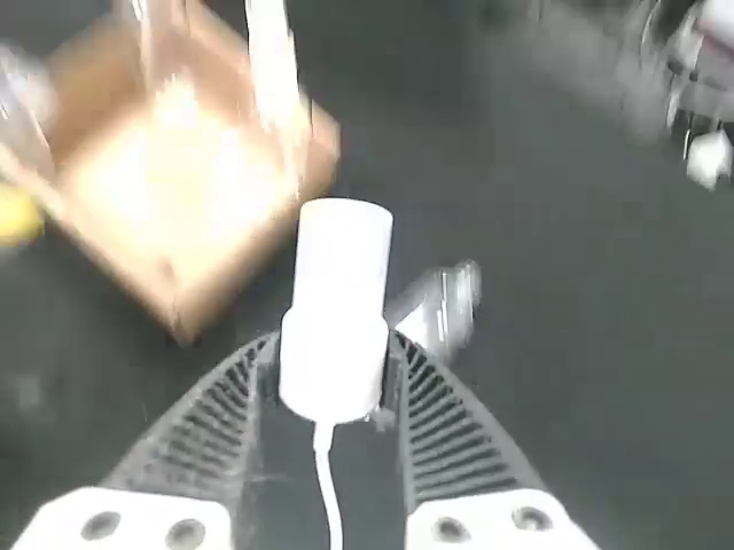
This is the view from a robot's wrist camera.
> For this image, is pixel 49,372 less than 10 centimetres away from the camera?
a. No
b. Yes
a
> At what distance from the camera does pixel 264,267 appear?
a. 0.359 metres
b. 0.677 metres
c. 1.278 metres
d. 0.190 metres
a
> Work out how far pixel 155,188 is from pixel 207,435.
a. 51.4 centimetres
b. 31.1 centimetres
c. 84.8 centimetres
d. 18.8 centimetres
b
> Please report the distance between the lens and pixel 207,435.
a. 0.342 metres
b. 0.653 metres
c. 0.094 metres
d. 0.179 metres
c
